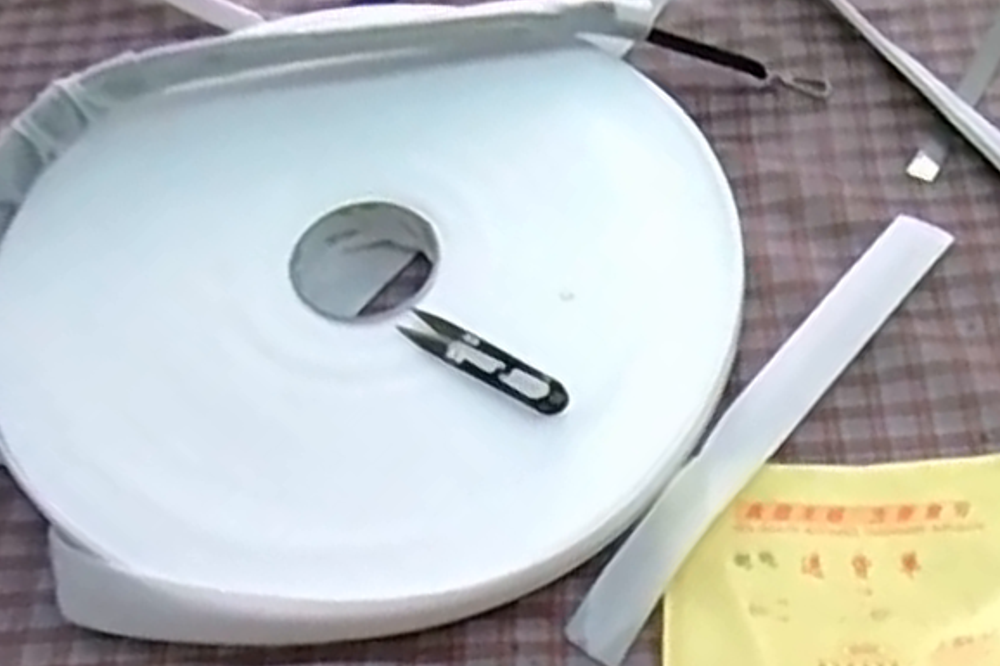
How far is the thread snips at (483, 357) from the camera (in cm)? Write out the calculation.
Edge pixels: (400, 320), (566, 411)
Actual size ≈ 9.4 cm
Size in the image = √((566 − 400)² + (411 − 320)²) = 189 px
Focal length ≈ 1280 px
Distance from the camera = focal length × actual size / size in the image = 1280 × 9.4 / 189 = 63.7 cm
